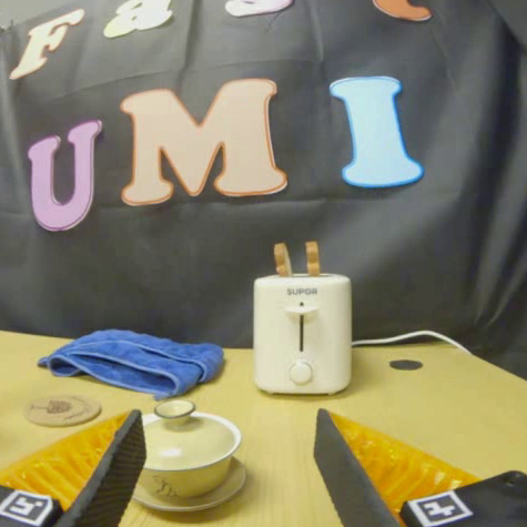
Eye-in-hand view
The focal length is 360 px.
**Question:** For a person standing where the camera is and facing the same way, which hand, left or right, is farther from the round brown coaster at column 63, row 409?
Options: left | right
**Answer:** right

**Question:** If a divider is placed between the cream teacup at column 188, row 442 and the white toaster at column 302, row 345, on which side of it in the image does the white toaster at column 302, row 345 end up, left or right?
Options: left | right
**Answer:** right

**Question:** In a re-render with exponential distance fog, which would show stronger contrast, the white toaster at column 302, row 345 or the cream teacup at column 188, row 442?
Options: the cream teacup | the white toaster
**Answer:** the cream teacup

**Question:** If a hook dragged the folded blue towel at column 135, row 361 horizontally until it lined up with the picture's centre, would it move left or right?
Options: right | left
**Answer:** right

